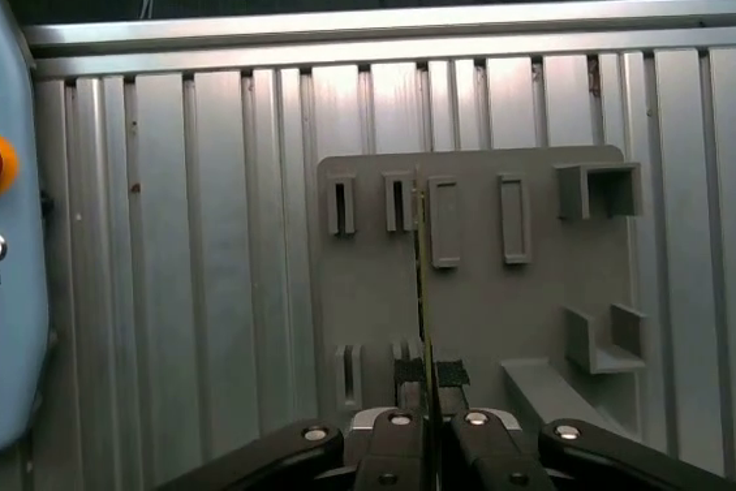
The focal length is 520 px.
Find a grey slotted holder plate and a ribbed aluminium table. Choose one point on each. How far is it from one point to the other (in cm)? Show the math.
Grey slotted holder plate: pixel (476, 309), depth ≈ 34.3 cm
Ribbed aluminium table: pixel (176, 258), depth ≈ 34.5 cm
Gap across the image ≈ 20.3 cm
Depth gap = 34.5 - 34.3 = 0.2 cm
Distance = sqrt(gap across the image^2 + depth gap^2) = sqrt(20.3^2 + 0.2^2) = 20.3 cm
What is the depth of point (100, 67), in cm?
34.6
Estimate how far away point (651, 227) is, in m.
0.355
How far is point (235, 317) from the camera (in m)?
0.344
